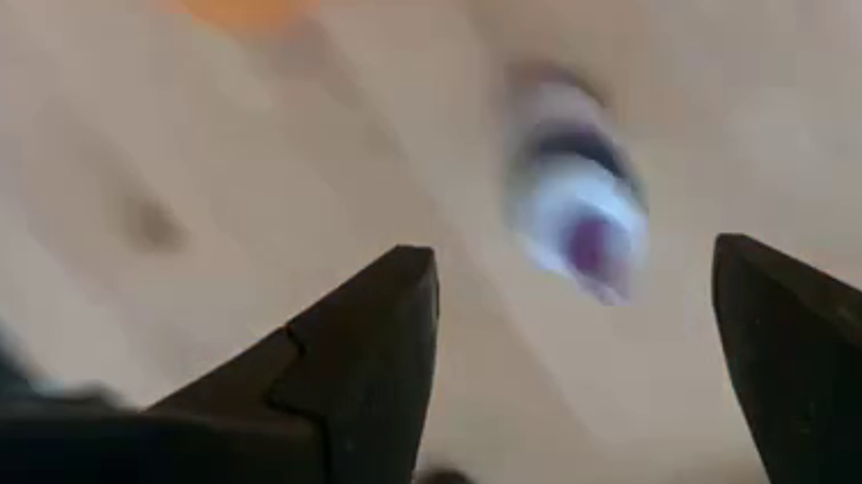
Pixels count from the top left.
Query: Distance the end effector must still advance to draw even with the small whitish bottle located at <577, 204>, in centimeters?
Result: 13.5 centimeters
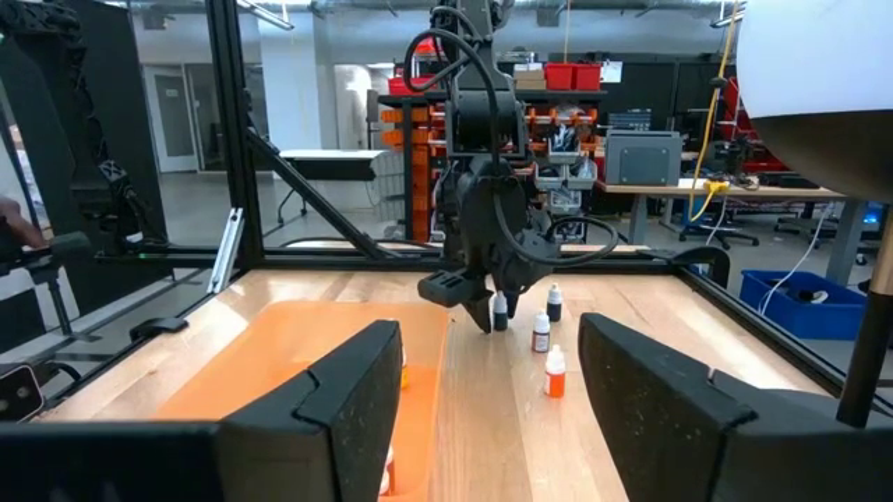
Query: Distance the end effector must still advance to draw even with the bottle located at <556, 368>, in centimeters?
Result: 26.3 centimeters
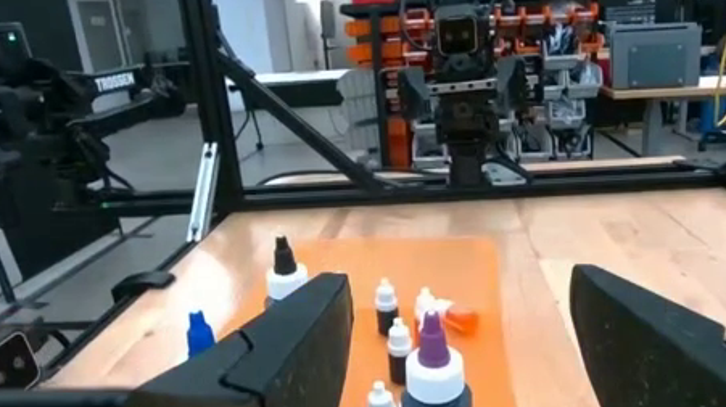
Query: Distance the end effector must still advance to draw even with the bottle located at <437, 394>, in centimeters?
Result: 9.3 centimeters
